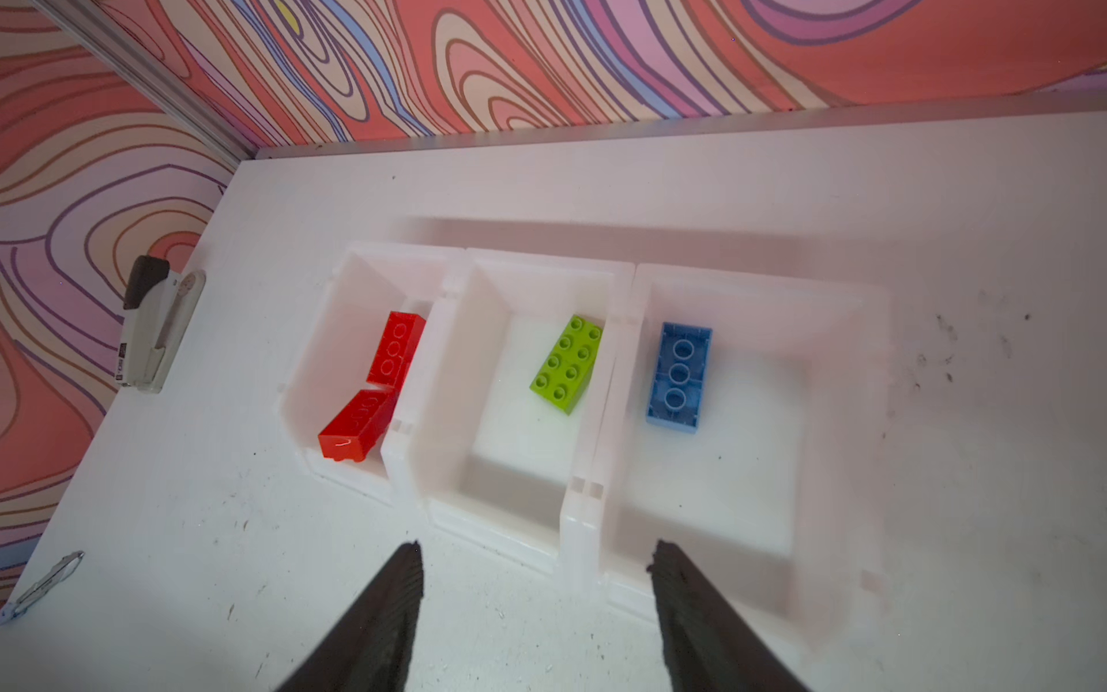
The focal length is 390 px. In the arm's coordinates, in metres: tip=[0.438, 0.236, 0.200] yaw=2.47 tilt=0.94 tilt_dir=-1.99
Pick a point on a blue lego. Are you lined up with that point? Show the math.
Blue lego: at (686, 342)
Going straight down, the gripper lands at: (602, 546)
Error right in the picture ≈ 0.059 m
Error up in the picture ≈ 0.114 m
Picture right, in the arm's axes = (cos(yaw), sin(yaw)) = (cos(2.47), sin(2.47)) = (-0.783, 0.622)
Picture up, in the arm's axes = (-sin(yaw), cos(yaw)) = (-0.622, -0.783)
Move = error right × picture right + error up × picture up = 0.059 × (-0.783, 0.622) + 0.114 × (-0.622, -0.783) = (-0.117, -0.053) m
Goal = tip + move = (0.438, 0.236) + (-0.117, -0.053) = (0.321, 0.183) m
Distance to move = √((-0.117)² + (-0.053)²) = 0.128 m
Lined up (within 0.02 m)? 0.128 ≥ 0.02, so no
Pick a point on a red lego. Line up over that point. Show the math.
Red lego: at (351, 433)
Going straight down, the gripper lands at: (602, 546)
Error right in the picture ≈ -0.178 m
Error up in the picture ≈ 0.068 m
Picture right, in the arm's axes = (cos(yaw), sin(yaw)) = (cos(2.47), sin(2.47)) = (-0.783, 0.622)
Picture up, in the arm's axes = (-sin(yaw), cos(yaw)) = (-0.622, -0.783)
Move = error right × picture right + error up × picture up = -0.178 × (-0.783, 0.622) + 0.068 × (-0.622, -0.783) = (0.097, -0.164) m
Goal = tip + move = (0.438, 0.236) + (0.097, -0.164) = (0.535, 0.072) m
Distance to move = √(0.097² + (-0.164)²) = 0.191 m
Lined up before the move (within 0.02 m)? 0.191 ≥ 0.02, so no
